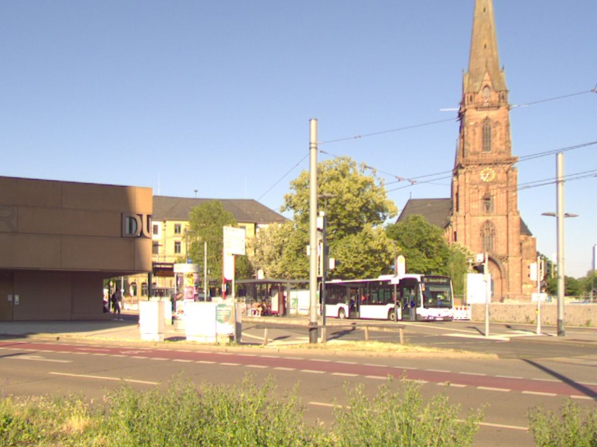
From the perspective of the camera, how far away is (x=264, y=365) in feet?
45.4

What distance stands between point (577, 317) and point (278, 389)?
1360 inches

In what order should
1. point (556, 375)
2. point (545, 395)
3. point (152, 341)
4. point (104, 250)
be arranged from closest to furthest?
point (545, 395) → point (556, 375) → point (152, 341) → point (104, 250)

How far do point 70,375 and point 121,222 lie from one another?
2329 cm

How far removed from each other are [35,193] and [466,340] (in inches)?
888

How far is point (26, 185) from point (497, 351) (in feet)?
80.5

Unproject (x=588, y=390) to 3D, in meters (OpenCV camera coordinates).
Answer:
(4.84, 2.75, 10.99)

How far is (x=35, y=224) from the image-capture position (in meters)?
32.3

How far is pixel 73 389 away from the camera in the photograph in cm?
1018

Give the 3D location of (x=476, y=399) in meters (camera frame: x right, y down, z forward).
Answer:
(2.74, 2.66, 9.94)

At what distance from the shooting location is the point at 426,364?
14.9 meters

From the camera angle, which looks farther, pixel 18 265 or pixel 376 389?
pixel 18 265

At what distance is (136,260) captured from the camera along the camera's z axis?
1366 inches

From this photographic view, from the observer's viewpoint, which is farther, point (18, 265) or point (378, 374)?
point (18, 265)

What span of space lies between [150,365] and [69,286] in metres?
24.4

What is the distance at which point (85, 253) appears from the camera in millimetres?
33374

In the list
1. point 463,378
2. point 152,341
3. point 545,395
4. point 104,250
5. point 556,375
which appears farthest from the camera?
point 104,250

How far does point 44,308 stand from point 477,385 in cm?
3004

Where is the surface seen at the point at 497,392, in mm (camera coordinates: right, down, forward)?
(3225, 2709, 10519)

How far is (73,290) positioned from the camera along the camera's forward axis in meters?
36.6

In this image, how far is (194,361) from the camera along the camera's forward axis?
1463 cm

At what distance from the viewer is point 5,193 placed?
31.7 meters

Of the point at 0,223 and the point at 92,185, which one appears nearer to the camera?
the point at 0,223
